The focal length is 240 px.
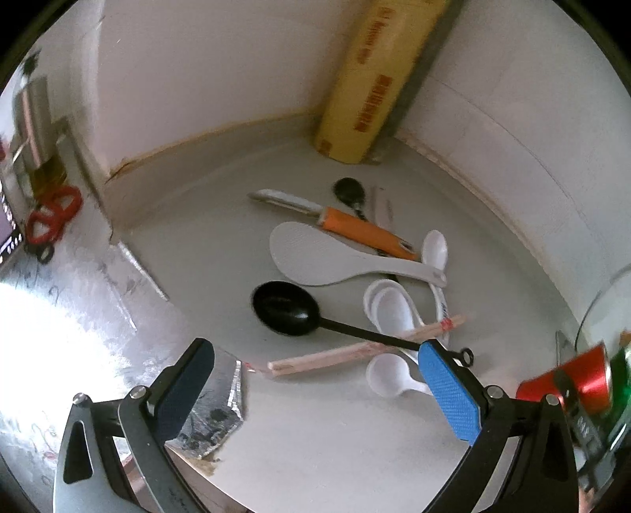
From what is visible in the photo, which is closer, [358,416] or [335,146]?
[358,416]

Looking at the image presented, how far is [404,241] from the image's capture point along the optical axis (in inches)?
9.23

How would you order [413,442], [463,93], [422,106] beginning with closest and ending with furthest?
[413,442], [463,93], [422,106]

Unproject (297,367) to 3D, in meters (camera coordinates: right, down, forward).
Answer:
(-0.010, 0.059, 0.140)

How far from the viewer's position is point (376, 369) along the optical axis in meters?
0.16

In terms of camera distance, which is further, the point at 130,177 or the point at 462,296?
the point at 462,296

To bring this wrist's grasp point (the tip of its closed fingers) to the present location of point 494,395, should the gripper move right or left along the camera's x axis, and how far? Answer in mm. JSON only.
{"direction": "right", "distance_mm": 60}

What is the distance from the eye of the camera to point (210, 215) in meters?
0.20

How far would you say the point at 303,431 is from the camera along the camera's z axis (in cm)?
12.5

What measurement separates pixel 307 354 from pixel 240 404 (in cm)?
5.5

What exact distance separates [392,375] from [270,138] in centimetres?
29.0

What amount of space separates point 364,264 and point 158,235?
6.96 inches

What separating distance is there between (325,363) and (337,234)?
12.3 centimetres

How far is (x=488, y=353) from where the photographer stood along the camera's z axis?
204mm

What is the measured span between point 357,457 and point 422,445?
2.17 inches

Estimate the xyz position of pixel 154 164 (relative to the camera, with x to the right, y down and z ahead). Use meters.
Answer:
(-0.137, -0.091, 0.163)

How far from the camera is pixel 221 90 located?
16.7 centimetres

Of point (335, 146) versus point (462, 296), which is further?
point (335, 146)

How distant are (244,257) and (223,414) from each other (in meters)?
0.11

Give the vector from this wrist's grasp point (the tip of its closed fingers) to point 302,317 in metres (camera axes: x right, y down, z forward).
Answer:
(-0.007, -0.006, 0.018)

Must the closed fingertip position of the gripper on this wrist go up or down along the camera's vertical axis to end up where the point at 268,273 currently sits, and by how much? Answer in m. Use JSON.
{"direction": "up", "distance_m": 0.033}

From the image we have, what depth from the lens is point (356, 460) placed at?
4.73 inches

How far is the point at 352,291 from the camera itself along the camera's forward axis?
0.643 feet

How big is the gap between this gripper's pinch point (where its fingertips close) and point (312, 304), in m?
0.03

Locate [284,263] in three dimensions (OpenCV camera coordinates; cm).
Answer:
(-2.2, -0.5, 18.7)

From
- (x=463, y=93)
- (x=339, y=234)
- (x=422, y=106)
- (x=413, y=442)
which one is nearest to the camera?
(x=413, y=442)

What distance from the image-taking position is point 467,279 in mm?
261
